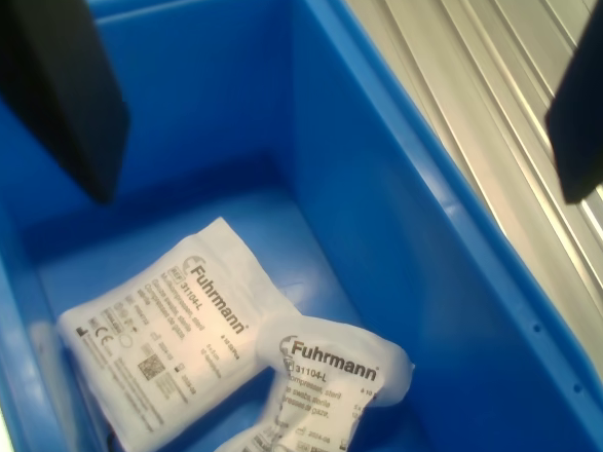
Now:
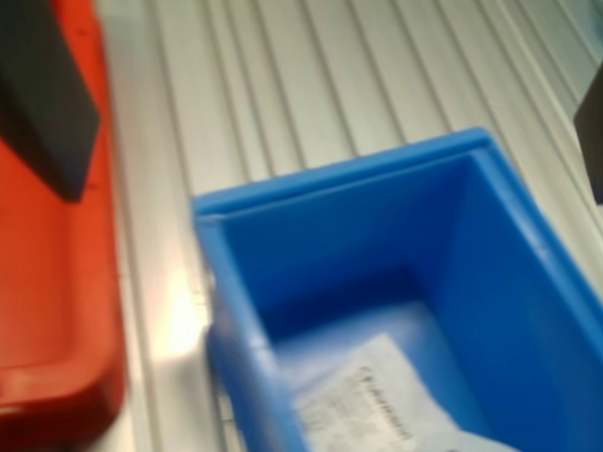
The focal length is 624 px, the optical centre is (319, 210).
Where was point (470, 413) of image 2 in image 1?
[333, 305]
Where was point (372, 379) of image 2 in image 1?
[202, 270]
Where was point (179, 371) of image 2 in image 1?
out of view
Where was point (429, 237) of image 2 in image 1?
[273, 105]
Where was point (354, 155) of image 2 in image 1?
hidden
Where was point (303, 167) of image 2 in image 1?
hidden
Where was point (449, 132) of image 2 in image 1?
hidden
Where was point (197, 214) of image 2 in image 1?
out of view
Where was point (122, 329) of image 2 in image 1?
out of view
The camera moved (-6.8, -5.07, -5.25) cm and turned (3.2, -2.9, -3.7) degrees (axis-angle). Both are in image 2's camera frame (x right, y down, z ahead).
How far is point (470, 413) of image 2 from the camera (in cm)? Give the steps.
Match in image 1: (333, 305)
Lens distortion: small
With the camera's turn undone = (333, 305) rotated by (-3.2, 2.9, 3.7) degrees = (358, 343)
Disparity in x = 358 - 470 = -112 px
Pixels from centre = 358 - 319 = 39 px
Depth = (focal length · move right - pixels from centre · move ahead) / disparity = (624 · (-6.8) - 39 · (-5.25)) / (-112) = (-4243.2 - (-204.75)) / (-112) = -4038.45 / (-112) = 36.1 cm
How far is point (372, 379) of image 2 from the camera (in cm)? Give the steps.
Match in image 1: (202, 270)
Lens distortion: small
With the camera's turn undone = (202, 270) rotated by (-3.2, 2.9, 3.7) degrees = (229, 298)
Disparity in x = 229 - 372 = -143 px
Pixels from centre = 229 - 319 = -90 px
Depth = (focal length · move right - pixels from centre · move ahead) / disparity = (624 · (-6.8) - (-90) · (-5.25)) / (-143) = (-4243.2 - 472.5) / (-143) = -4715.7 / (-143) = 33.0 cm
